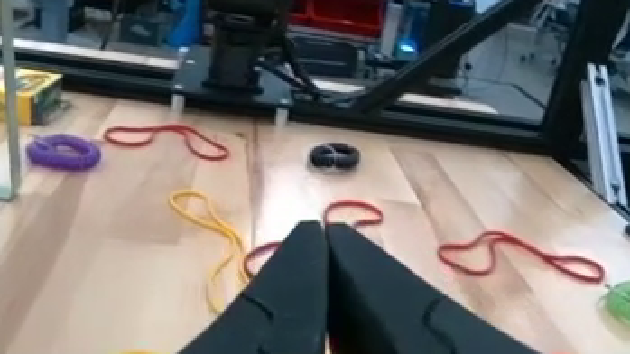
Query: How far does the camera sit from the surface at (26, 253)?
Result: 32.3 cm.
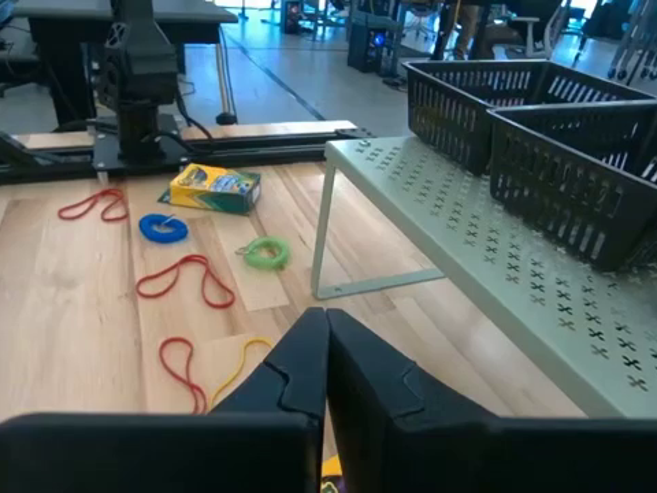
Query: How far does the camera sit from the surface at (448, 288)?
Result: 46.6 cm.
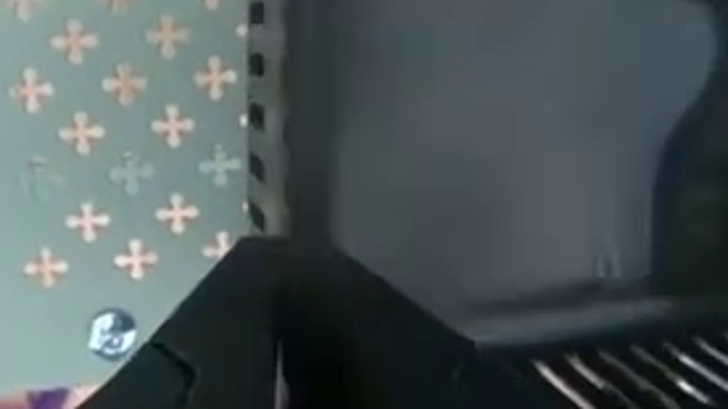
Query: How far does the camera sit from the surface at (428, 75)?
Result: 18.1 cm.
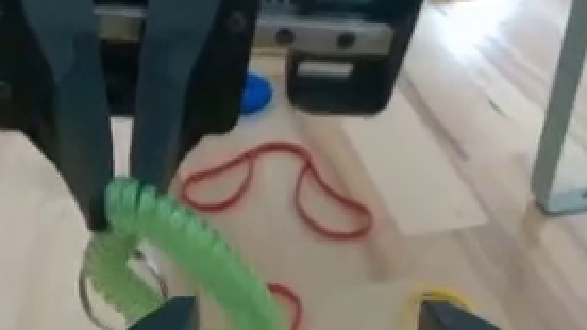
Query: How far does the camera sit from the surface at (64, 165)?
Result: 15.1 cm.
